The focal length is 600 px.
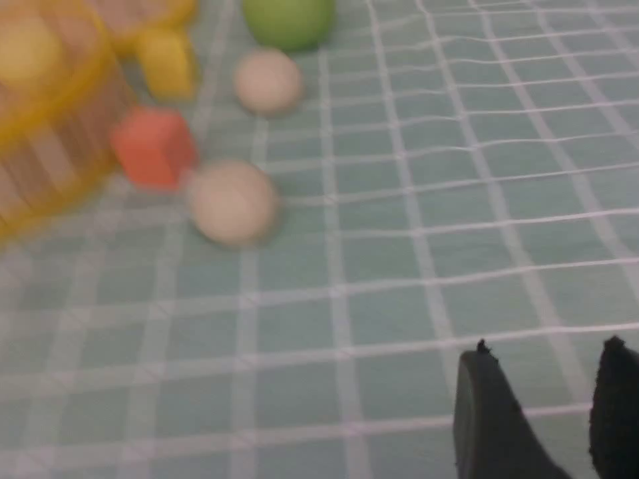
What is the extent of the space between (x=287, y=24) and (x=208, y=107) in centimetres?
9.4

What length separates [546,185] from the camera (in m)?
0.33

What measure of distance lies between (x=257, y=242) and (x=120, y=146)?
127 mm

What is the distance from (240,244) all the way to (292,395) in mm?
109

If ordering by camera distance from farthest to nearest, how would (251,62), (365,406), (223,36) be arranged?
(223,36)
(251,62)
(365,406)

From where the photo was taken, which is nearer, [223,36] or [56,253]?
[56,253]

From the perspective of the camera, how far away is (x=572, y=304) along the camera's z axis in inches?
10.38

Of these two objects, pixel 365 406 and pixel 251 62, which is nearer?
pixel 365 406

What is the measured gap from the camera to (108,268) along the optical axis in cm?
36.1

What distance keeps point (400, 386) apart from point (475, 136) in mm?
188

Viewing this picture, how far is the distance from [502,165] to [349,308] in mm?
135

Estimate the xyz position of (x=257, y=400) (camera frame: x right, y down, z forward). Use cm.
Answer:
(-2.7, 7.1, 26.2)

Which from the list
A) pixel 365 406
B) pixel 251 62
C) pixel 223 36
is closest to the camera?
pixel 365 406

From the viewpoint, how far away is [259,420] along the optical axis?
0.26 m

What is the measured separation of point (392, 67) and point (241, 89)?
11.4 cm

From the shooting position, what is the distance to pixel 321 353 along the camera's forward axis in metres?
0.27

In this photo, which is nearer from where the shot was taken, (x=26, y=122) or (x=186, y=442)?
(x=186, y=442)

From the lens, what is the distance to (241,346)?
288 millimetres

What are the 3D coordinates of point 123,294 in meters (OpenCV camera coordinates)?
(-0.111, 0.031, 0.339)

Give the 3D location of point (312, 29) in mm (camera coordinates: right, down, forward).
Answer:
(-6, -175, 507)

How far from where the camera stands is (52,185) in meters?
0.39

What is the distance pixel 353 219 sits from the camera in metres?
0.34

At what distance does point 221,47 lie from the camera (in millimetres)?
582
